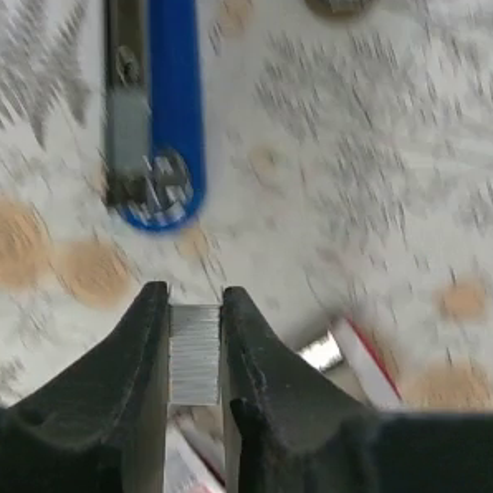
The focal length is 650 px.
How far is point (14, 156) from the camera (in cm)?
26.1
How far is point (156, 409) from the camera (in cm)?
9.5
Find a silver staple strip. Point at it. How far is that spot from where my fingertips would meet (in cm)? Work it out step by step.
Where the fingertips would meet: pixel (196, 303), depth ≈ 14.9 cm
Silver staple strip: pixel (194, 361), depth ≈ 15.9 cm
Ahead = object depth - fingertip depth = 15.9 - 14.9 = 1.0 cm
Right of the fingertips ≈ -0.1 cm
Down from the fingertips ≈ 1.5 cm
Distance = √(ahead² + right² + down²) = √(1.0² + (-0.1)² + 1.5²) = 1.8 cm
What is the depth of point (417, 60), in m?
0.227
